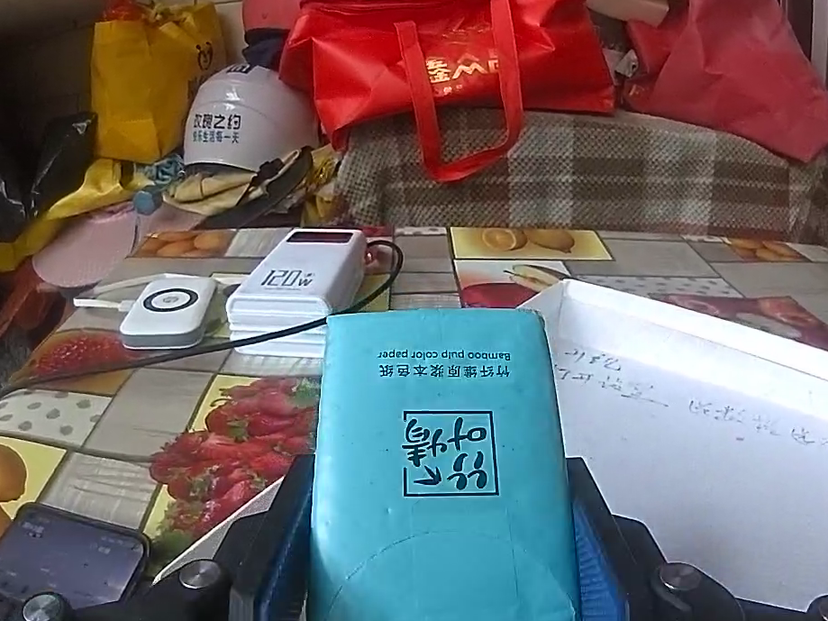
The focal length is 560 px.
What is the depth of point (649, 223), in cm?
69.6
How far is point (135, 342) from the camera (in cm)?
32.8
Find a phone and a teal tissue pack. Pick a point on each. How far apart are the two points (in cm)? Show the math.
Phone: pixel (90, 561), depth ≈ 17.0 cm
Teal tissue pack: pixel (441, 483), depth ≈ 9.7 cm
Difference across the image ≈ 14.5 cm
Depth difference = 17.0 − 9.7 = 7.3 cm
Total distance = √(difference across the image² + depth difference²) = √(14.5² + 7.3²) = 16.2 cm
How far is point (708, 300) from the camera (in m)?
0.437
